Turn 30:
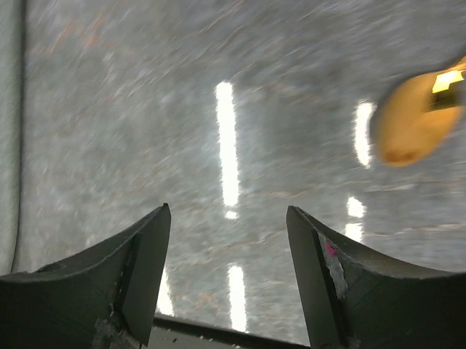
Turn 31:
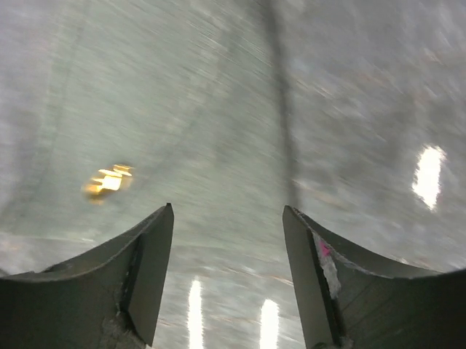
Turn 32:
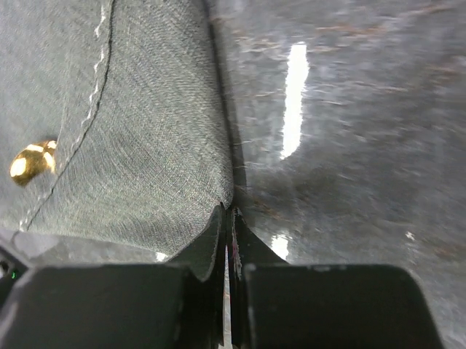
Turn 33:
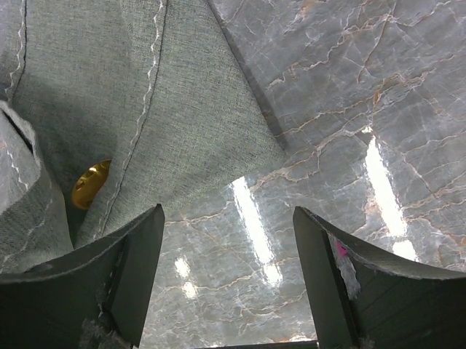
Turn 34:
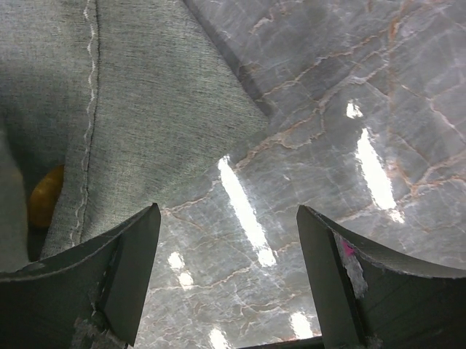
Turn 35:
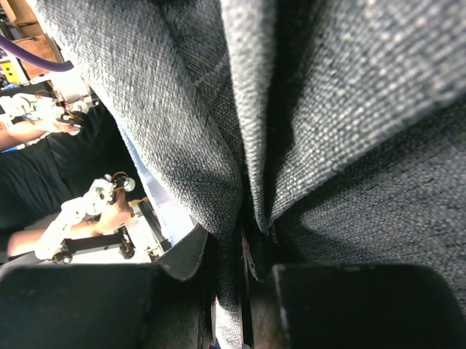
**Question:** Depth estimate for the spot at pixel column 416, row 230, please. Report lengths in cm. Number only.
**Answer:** 7.0

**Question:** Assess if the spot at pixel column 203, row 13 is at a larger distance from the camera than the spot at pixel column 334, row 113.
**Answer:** Yes.

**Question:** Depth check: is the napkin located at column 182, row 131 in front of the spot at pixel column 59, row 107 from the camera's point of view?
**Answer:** Yes.

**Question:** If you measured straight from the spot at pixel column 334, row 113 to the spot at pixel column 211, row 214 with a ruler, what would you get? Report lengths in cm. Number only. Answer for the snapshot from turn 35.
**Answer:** 5.6

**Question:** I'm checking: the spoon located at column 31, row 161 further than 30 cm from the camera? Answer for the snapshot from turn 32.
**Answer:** No.

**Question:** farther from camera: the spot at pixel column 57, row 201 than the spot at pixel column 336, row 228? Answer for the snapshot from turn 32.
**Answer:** Yes.

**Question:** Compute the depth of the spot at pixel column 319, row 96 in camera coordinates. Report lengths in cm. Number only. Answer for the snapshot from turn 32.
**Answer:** 10.4

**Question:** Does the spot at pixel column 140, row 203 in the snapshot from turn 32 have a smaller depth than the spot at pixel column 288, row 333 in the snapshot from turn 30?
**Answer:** Yes.

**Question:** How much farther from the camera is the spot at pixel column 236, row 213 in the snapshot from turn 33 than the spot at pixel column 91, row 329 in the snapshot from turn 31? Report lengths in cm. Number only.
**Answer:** 19.5

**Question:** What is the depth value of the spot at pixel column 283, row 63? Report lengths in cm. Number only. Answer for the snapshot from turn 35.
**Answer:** 7.3

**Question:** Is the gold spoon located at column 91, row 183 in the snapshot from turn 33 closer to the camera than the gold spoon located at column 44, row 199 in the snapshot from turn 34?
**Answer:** No.

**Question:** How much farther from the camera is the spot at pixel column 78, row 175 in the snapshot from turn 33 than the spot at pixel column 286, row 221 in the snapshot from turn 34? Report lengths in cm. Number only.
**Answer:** 10.8

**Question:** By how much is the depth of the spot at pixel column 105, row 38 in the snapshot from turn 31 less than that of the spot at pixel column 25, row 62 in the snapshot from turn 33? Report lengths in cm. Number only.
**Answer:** 5.1

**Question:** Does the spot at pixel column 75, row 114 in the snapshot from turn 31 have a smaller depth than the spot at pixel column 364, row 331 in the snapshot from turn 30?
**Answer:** No.

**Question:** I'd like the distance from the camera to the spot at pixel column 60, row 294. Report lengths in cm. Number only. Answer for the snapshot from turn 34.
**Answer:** 6.3

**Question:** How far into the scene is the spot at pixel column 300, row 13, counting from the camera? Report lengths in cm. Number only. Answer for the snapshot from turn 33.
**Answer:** 21.1

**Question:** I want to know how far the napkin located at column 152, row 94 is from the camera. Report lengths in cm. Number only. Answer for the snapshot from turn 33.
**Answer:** 26.7

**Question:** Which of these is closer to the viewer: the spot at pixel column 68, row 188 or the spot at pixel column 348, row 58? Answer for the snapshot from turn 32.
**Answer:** spot at pixel column 348, row 58

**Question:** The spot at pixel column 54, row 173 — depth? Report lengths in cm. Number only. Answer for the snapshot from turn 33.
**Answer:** 32.1

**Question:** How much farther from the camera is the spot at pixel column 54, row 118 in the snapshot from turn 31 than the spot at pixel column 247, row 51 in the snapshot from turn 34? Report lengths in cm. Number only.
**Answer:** 14.4

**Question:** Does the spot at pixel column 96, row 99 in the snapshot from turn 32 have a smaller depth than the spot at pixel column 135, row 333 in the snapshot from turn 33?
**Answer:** No.

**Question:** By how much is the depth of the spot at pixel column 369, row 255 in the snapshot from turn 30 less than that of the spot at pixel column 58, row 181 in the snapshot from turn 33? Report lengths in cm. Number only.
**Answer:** 23.5

